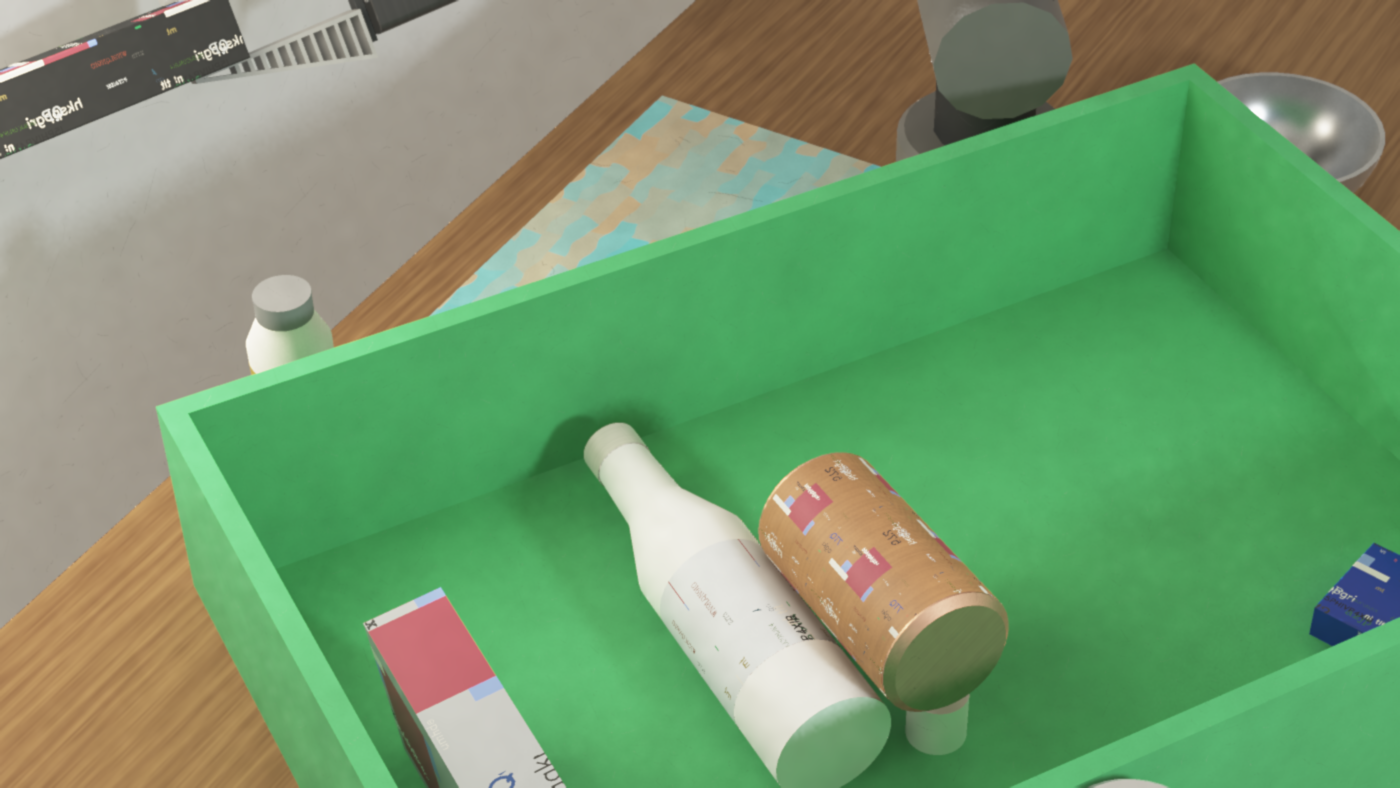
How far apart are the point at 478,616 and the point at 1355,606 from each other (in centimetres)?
42.7

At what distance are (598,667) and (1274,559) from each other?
345 millimetres

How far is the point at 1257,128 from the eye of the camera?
1347mm

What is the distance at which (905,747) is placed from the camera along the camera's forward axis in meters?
1.177

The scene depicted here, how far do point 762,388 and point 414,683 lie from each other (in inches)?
13.50

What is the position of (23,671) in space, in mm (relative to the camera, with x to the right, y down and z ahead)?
(-330, 135, 1228)

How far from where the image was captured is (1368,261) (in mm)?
1289

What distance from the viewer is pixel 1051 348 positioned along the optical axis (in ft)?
4.573

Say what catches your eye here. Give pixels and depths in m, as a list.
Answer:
- bottle [742, 624]: 1.160 m

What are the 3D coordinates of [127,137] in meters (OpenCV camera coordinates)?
(-0.352, -0.158, 1.548)

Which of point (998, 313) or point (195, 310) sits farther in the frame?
point (195, 310)

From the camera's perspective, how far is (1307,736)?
42.23 inches

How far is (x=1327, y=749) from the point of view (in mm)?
1088

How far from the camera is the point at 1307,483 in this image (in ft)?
4.292

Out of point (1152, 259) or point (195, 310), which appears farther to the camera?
point (195, 310)

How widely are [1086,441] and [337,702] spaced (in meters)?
0.469

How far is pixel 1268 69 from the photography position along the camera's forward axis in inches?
63.10

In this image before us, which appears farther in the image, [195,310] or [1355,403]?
[195,310]
